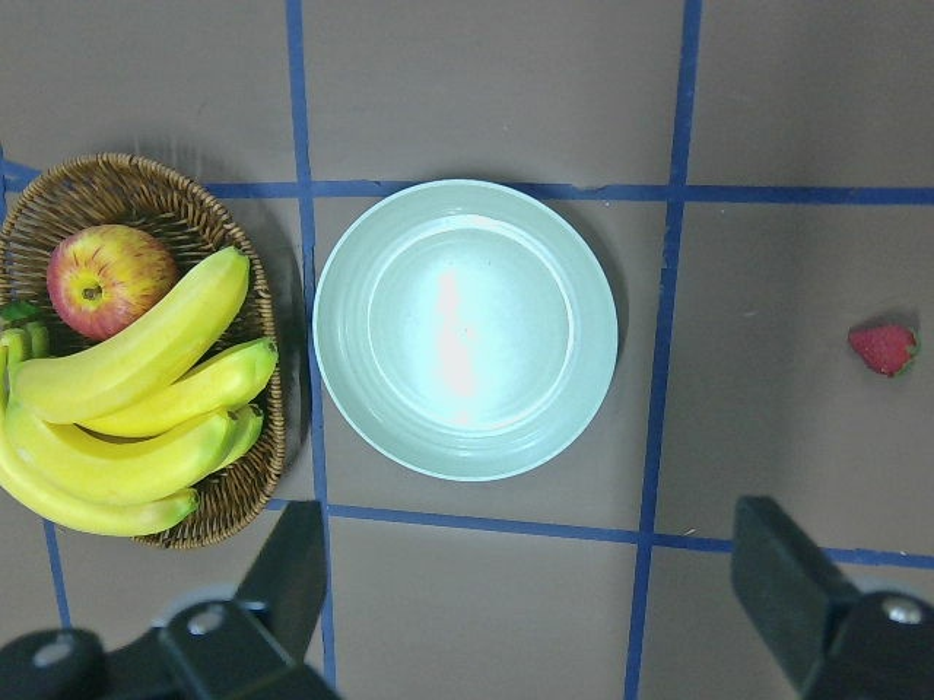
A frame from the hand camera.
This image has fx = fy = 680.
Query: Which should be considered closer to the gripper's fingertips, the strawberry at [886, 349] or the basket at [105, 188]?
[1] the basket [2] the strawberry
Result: 2
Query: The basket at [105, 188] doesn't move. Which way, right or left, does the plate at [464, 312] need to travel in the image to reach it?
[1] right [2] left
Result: 2
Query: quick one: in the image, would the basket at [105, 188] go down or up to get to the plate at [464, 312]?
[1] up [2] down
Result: 2
